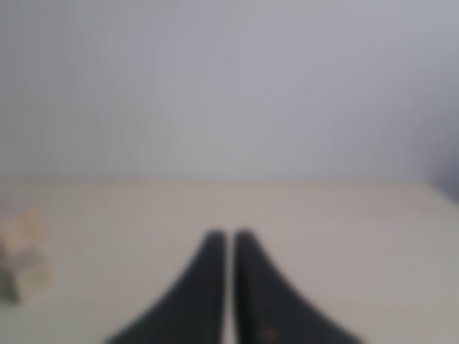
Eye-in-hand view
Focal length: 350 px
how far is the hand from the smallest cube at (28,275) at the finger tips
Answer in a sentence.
Distance from the claw tips to the smallest cube at (28,275) is estimated at 37.2cm.
